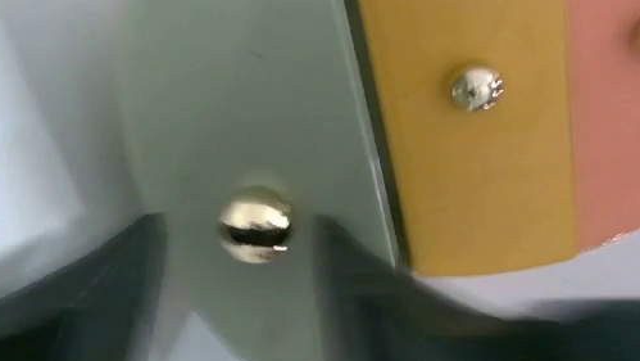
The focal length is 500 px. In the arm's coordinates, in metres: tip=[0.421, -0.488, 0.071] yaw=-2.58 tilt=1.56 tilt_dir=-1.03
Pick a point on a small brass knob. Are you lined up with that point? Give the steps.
Small brass knob: pixel (254, 225)
Going straight down, the gripper lands at: (233, 226)
Offset right in the image ≈ -0.002 m
Offset up in the image ≈ -0.003 m
Image right, in the arm's axes = (cos(yaw), sin(yaw)) = (cos(-2.58), sin(-2.58)) = (-0.846, -0.533)
Image up, in the arm's axes = (-sin(yaw), cos(yaw)) = (0.533, -0.846)
Move = offset right × image right + offset up × image up = -0.002 × (-0.846, -0.533) + (-0.003) × (0.533, -0.846) = (0.000, 0.004) m
Goal = tip + move = (0.421, -0.488) + (0.000, 0.004) = (0.421, -0.484) m
Length of the move = √(0.000² + 0.004²) = 0.004 m
Lined up (within 0.02 m)? 0.004 < 0.02, so yes
